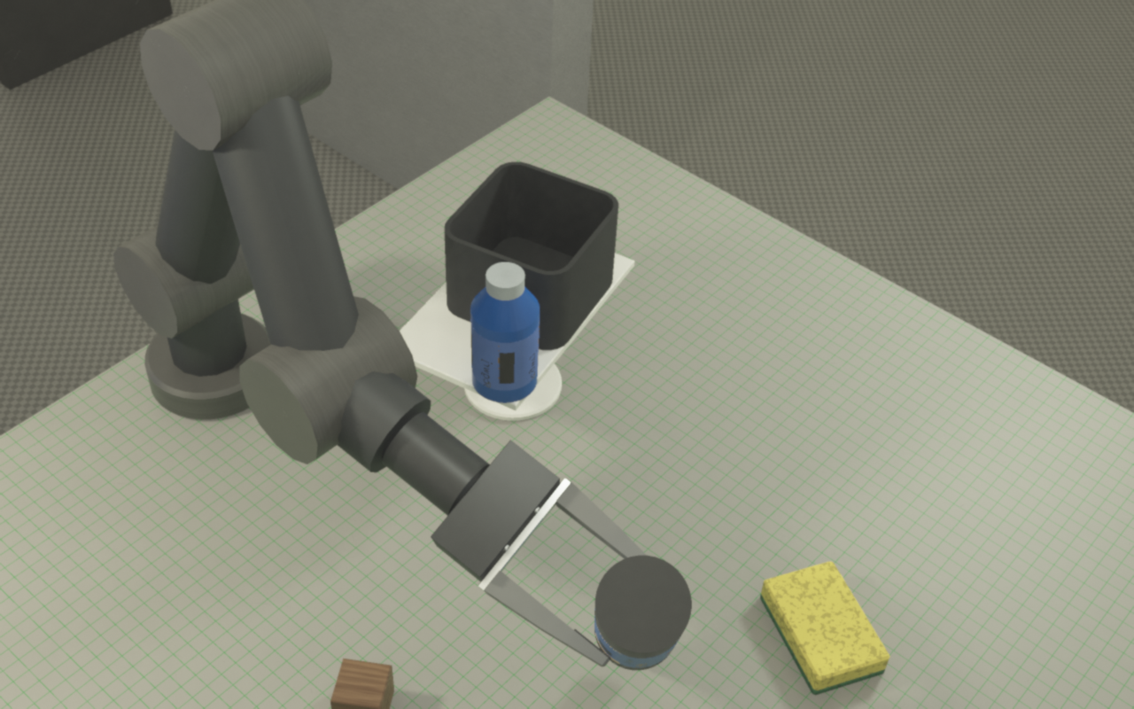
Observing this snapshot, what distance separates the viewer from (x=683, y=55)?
306.2 cm

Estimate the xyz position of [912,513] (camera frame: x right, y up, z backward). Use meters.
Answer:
(0.301, -0.138, -1.215)

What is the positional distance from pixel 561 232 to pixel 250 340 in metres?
0.304

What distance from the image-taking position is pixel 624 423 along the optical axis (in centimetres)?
127.8

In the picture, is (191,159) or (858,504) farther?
(858,504)

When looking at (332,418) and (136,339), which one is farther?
(136,339)

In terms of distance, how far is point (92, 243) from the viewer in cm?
255.1

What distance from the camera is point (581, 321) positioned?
3.967ft

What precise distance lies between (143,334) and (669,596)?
1726mm

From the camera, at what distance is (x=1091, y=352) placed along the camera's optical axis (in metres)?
2.444

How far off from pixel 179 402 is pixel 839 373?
2.011 ft

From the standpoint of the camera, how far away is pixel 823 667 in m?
1.073

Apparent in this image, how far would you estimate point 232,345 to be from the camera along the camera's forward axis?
1.246 m

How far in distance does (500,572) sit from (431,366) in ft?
0.821

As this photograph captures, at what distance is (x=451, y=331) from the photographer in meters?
1.201

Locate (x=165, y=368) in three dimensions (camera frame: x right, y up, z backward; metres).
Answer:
(-0.362, -0.012, -1.258)

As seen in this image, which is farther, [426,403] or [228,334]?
[228,334]
